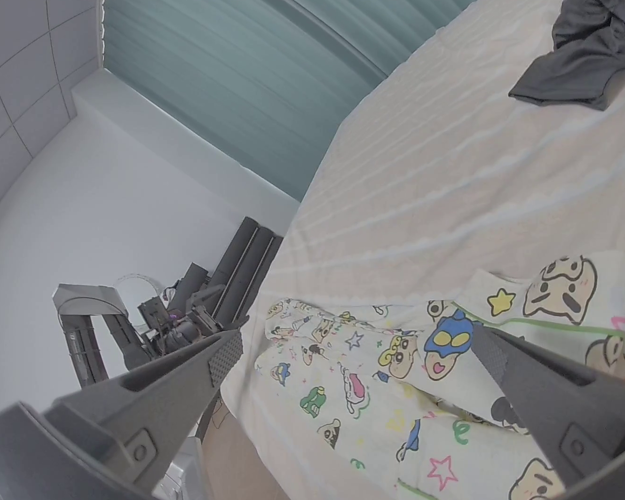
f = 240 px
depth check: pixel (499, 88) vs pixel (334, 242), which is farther pixel (334, 242)
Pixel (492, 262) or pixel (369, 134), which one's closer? pixel (492, 262)
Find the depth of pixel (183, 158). roughly 216.2 cm
